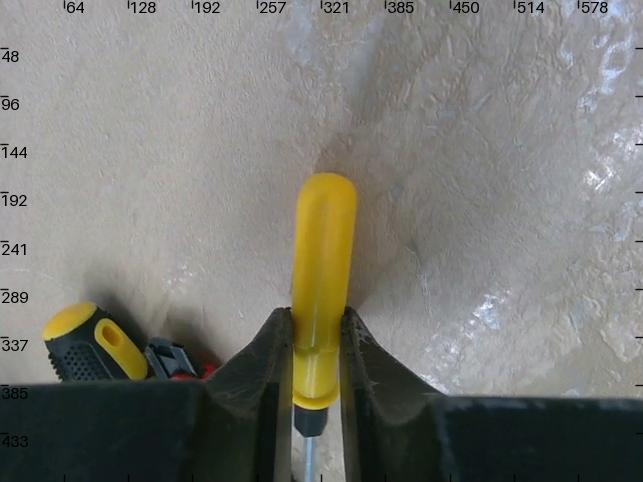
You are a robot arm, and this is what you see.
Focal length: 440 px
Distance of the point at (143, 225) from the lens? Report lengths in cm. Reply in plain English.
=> It's 15.9 cm away.
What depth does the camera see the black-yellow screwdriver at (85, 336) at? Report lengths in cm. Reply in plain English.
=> 15.9 cm, roughly.
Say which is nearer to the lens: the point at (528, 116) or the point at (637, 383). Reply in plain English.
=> The point at (528, 116) is closer to the camera.
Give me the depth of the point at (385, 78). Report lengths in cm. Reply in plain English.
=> Maybe 12.0 cm.
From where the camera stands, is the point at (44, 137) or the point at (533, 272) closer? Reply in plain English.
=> Should be the point at (533, 272).
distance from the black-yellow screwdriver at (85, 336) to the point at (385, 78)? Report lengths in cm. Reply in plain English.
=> Best guess: 13.6 cm.
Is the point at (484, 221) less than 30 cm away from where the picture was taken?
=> Yes
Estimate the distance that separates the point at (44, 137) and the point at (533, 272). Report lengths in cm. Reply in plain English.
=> About 17.0 cm apart.
